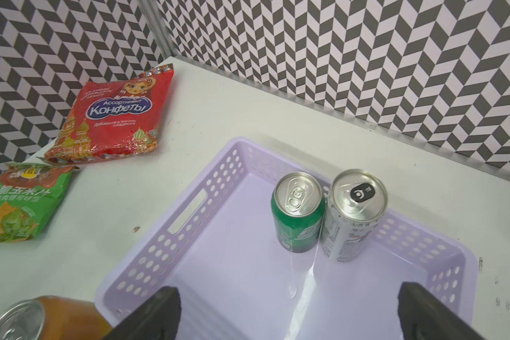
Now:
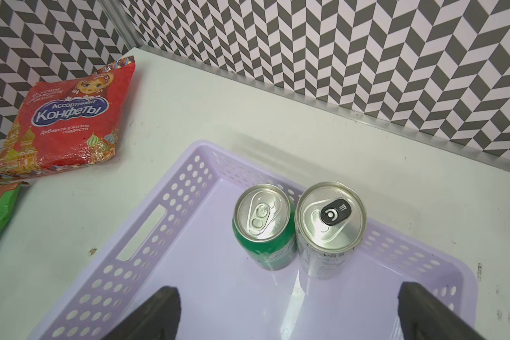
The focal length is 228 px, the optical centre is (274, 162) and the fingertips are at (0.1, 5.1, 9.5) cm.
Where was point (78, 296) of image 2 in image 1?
[138, 257]
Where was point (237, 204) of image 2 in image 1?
[277, 186]
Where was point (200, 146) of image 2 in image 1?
[238, 141]
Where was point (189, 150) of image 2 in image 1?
[229, 144]
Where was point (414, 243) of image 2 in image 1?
[424, 229]
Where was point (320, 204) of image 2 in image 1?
[349, 186]
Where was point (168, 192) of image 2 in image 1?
[210, 178]
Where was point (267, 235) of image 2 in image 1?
[302, 213]
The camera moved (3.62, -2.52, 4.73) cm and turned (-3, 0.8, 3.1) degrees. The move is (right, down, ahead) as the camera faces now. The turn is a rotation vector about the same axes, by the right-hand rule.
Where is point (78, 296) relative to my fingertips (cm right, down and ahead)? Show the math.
Match in image 1: (138, 257)
Lens distortion: small
Corrected for the turn = (138, 257) rotated by (3, -0.8, -3.1) degrees = (142, 251)
Parallax in x = 142 - 78 = 64 px
Pixels from centre = 142 - 274 = -132 px
Depth = (focal length * move right - pixels from centre * move ahead) / parallax = (228 * 3.62 - (-132) * 4.73) / 64 = (825.36 - (-624.36)) / 64 = 1449.72 / 64 = 22.7 cm
Right of the camera ~ -19.8 cm
Down from the camera ~ 12.4 cm
From the fingertips = (right, down, depth) - fingertips = (-19.8, 12.4, 22.7) - (0.1, 5.1, 9.5) = (-19.9, 7.3, 13.2) cm
Would the fingertips close on that exact spot? no
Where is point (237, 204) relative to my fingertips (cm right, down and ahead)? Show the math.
Match in image 1: (277, 186)
Lens distortion: small
Corrected for the turn = (277, 186) rotated by (3, -0.8, -3.1) degrees = (275, 174)
Parallax in x = 275 - 237 = 38 px
Pixels from centre = 275 - 274 = 1 px
Depth = (focal length * move right - pixels from centre * move ahead) / parallax = (228 * 3.62 - 1 * 4.73) / 38 = (825.36 - 4.73) / 38 = 820.63 / 38 = 21.6 cm
Right of the camera ~ -3.5 cm
Down from the camera ~ 3.7 cm
From the fingertips = (right, down, depth) - fingertips = (-3.5, 3.7, 21.6) - (0.1, 5.1, 9.5) = (-3.6, -1.4, 12.1) cm
Would the fingertips close on that exact spot? no
